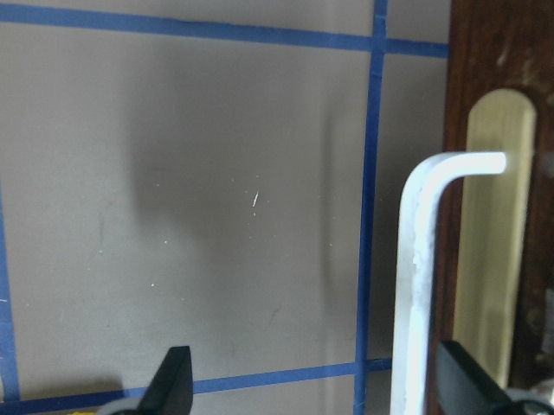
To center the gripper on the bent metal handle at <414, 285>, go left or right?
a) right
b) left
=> a
